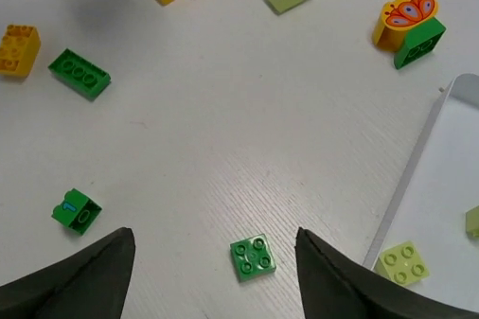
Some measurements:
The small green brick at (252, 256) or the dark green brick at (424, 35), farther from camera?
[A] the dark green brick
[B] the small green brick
[A]
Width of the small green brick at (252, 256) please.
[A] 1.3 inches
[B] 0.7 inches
[A]
